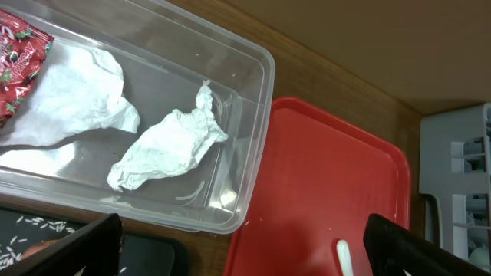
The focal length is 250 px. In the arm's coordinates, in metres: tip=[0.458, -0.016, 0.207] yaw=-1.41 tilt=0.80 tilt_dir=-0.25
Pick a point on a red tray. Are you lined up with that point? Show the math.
Red tray: at (334, 175)
Where the gripper would land, going straight down: (175, 211)
Error right in the picture ≈ 0.238 m
Error up in the picture ≈ 0.055 m
Picture right, in the arm's axes = (cos(yaw), sin(yaw)) = (cos(-1.41), sin(-1.41)) = (0.160, -0.987)
Picture up, in the arm's axes = (-sin(yaw), cos(yaw)) = (0.987, 0.160)
Move = error right × picture right + error up × picture up = 0.238 × (0.160, -0.987) + 0.055 × (0.987, 0.160) = (0.092, -0.226) m
New position = tip + move = (0.458, -0.016) + (0.092, -0.226) = (0.550, -0.242) m
Distance to move = √(0.092² + (-0.226)²) = 0.244 m
Lined up (within 0.02 m)? 0.244 ≥ 0.02, so no
